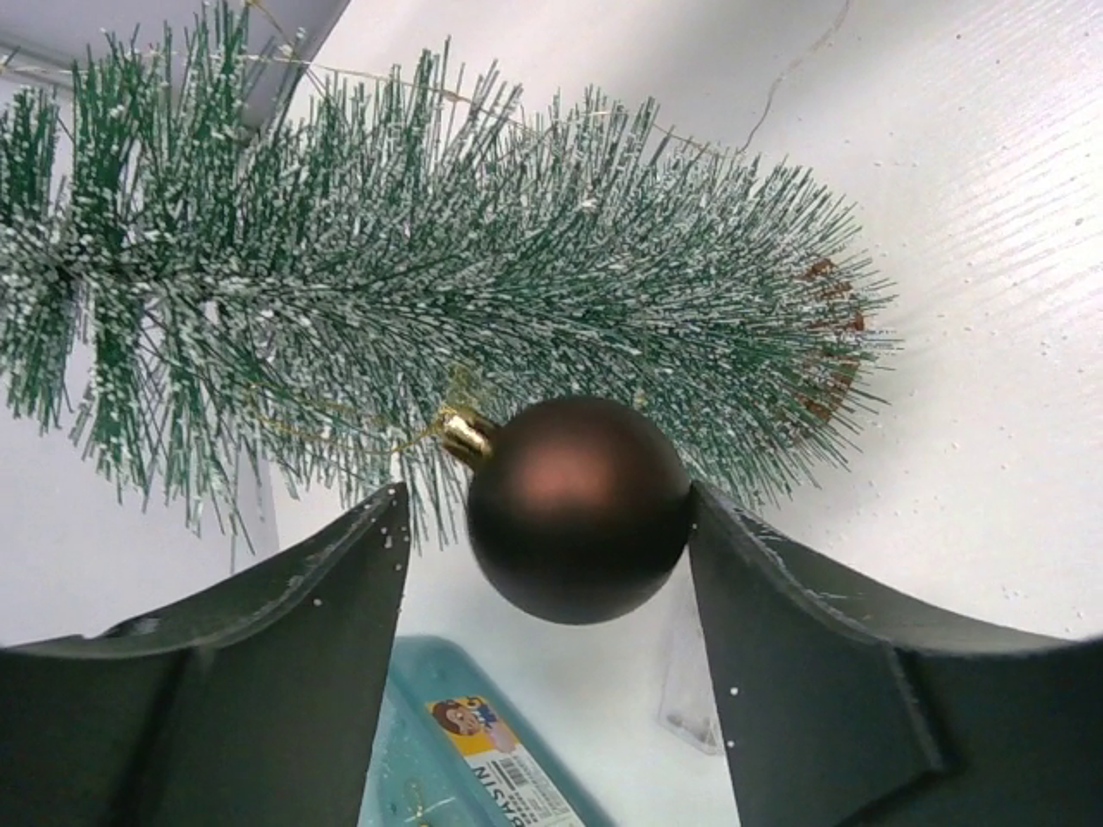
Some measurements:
Which direction, right or left as seen by the camera, moves the tree located at (281, 292) horizontally farther from the dark bauble located at (579, 507)?
=> left
In a horizontally flipped copy of this image, which side of the dark bauble located at (579, 507) would the tree located at (281, 292) be on, left or right?
=> right
